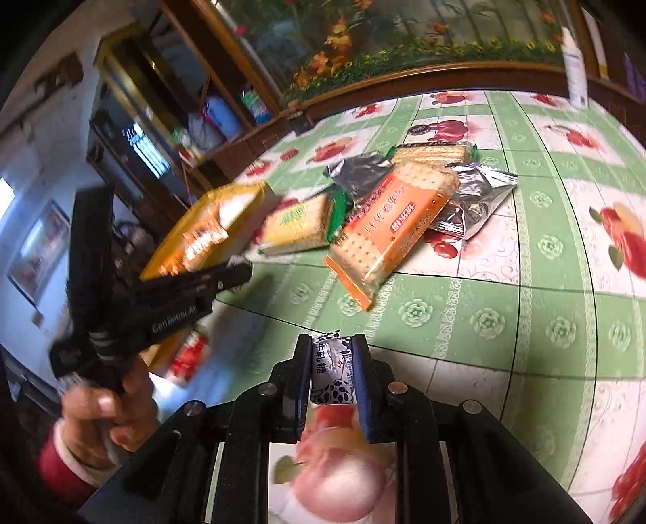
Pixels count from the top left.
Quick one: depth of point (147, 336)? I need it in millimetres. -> 104mm
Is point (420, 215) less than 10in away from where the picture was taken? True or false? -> true
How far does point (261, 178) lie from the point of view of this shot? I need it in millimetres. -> 455mm
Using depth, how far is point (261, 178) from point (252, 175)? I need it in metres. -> 0.057m
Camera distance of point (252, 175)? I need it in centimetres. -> 49.4cm
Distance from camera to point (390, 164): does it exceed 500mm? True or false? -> false
